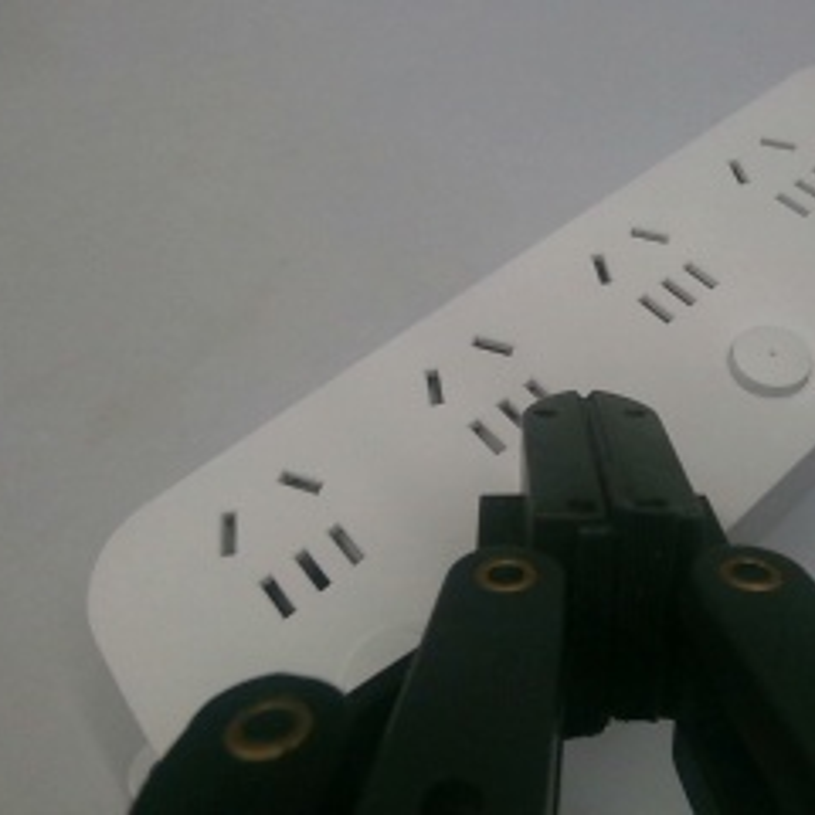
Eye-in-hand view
Which side of the strip is the button on in the image, left or right? right
With the gripper camera view in mind, would the button be narrower than 0.03 m? True or false? True.
